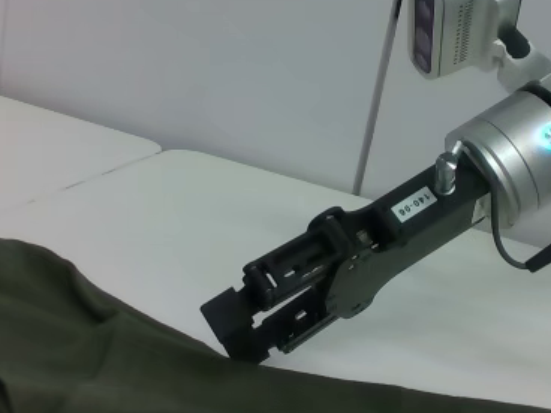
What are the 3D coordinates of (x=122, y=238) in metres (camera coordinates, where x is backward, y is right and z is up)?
(-0.631, -0.105, -0.022)

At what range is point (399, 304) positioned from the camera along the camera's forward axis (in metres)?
0.604

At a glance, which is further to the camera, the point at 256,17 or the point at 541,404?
the point at 256,17

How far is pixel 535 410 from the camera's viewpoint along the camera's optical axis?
0.438 meters

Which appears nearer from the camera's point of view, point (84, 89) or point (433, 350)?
point (433, 350)

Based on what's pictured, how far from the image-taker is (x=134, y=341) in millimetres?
463

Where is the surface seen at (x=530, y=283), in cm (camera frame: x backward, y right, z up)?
(-68.7, 19.2, -5.8)

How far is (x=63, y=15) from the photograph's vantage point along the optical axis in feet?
2.907

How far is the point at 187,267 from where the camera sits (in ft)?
1.978

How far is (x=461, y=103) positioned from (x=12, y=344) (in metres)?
0.450

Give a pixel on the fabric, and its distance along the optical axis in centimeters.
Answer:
[216,400], 43.8 centimeters

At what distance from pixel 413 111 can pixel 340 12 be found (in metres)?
0.107

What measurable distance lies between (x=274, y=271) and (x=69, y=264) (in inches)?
5.82

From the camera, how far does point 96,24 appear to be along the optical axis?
0.876 meters

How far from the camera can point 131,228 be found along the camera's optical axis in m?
0.652

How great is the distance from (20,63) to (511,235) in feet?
1.663

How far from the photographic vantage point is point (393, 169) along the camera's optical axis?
0.810m

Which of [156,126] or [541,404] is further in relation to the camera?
[156,126]
